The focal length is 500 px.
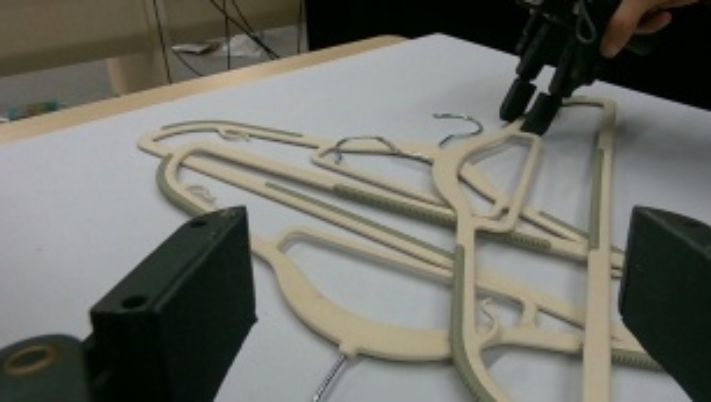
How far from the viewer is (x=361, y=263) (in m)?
0.298

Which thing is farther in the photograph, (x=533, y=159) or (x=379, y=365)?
(x=533, y=159)

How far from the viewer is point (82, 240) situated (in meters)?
0.315

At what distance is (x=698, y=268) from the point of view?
0.246ft

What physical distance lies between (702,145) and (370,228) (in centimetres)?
33.5

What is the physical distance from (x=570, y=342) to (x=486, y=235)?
0.309 feet

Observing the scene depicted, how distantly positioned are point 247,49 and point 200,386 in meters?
2.156

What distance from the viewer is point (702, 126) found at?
1.529 ft

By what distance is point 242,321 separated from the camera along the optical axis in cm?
9.6

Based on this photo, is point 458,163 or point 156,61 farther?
point 156,61

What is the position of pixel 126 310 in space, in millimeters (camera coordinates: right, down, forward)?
(-29, 14, 67)

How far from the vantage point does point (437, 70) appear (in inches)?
23.30

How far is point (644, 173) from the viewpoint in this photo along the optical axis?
39.2 cm

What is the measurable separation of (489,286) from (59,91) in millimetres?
2349

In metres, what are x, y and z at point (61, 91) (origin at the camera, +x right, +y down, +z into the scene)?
(-1.213, -0.453, 2.172)

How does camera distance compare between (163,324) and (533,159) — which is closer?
(163,324)

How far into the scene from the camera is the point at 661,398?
22.0cm

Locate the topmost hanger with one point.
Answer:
(521,270)
